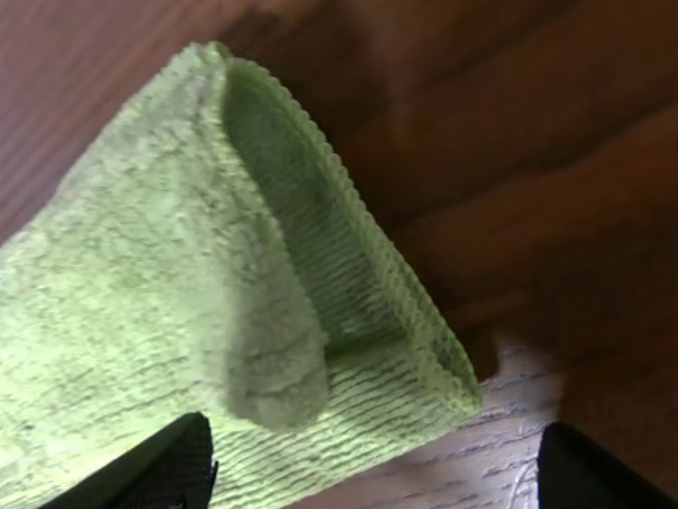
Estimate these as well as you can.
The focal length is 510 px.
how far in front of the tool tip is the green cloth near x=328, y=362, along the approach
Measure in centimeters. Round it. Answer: 2 centimeters
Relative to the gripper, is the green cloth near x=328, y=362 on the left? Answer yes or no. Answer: yes
